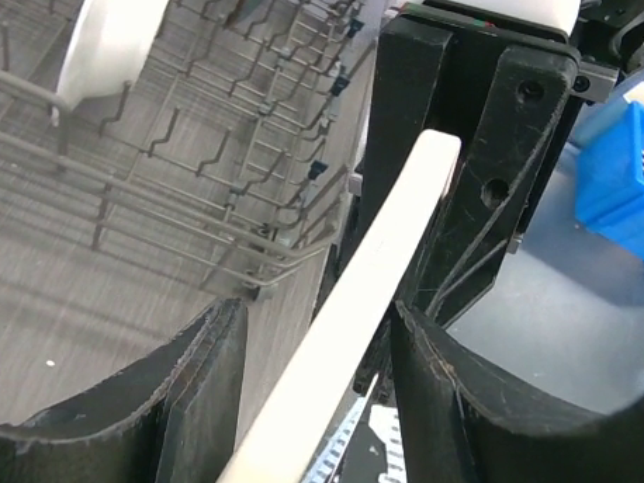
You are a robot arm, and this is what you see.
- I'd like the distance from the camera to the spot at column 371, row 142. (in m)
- 0.188 m.
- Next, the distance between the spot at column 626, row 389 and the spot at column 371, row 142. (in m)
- 0.629 m.
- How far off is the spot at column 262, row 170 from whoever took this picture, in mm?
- 552 mm.
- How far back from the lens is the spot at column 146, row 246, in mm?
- 484 mm.
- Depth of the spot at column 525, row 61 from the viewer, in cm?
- 16.2 cm.
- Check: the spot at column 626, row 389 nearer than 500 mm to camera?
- No.
